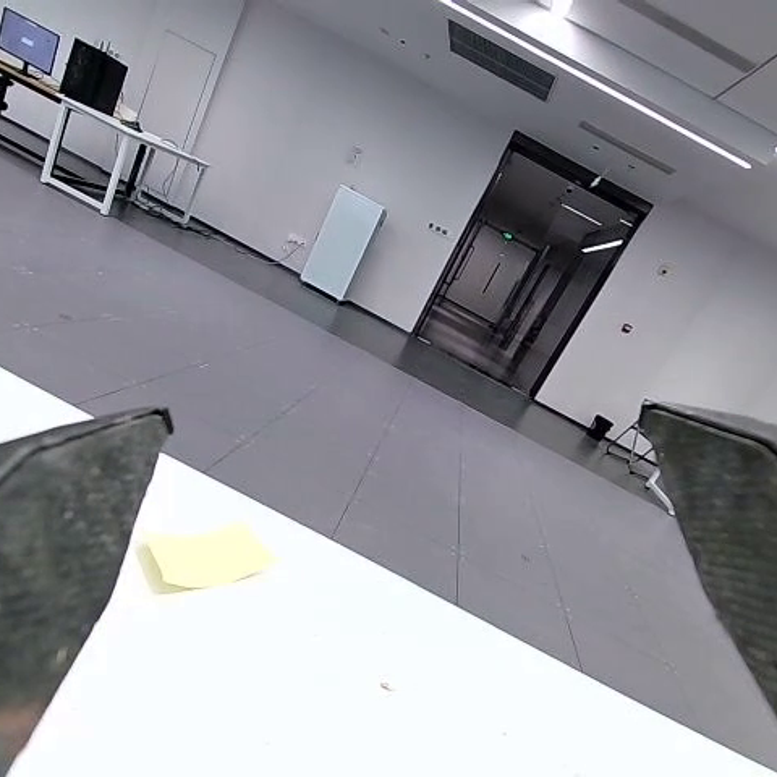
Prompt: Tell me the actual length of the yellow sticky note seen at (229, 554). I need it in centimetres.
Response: 7.9 centimetres

